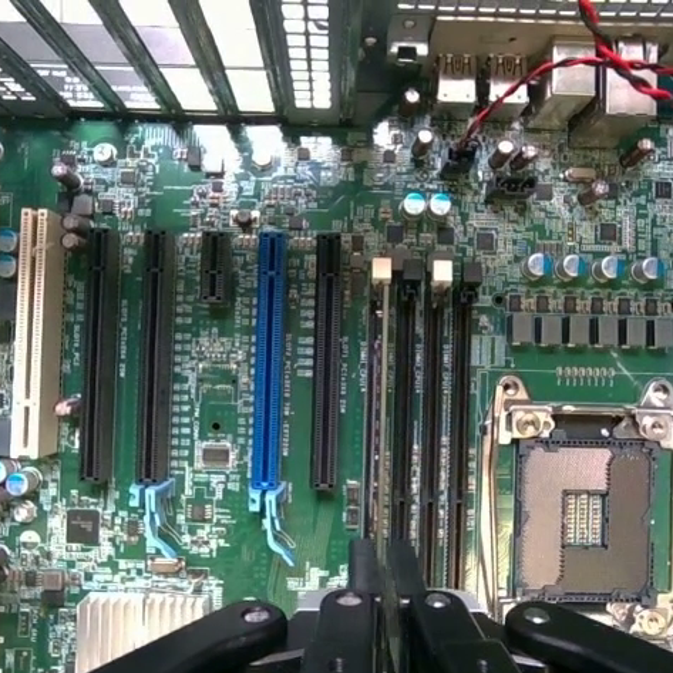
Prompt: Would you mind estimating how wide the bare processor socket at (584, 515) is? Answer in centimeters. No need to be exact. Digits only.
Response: 5

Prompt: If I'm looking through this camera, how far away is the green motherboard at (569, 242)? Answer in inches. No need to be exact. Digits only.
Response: 8

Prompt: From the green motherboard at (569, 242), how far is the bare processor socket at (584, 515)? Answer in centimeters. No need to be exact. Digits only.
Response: 10

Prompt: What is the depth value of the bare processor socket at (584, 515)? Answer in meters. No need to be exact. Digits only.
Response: 0.20

